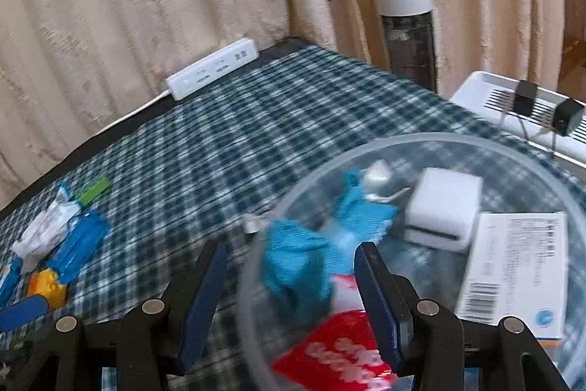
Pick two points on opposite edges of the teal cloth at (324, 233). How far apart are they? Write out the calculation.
Real size ≈ 9.0 cm
Edge pixels: (276, 296), (361, 186)
Size in pixels = √((361 − 276)² + (296 − 186)²) = 139 px
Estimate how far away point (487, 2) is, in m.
0.607
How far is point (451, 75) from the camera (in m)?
0.783
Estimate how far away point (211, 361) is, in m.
0.173
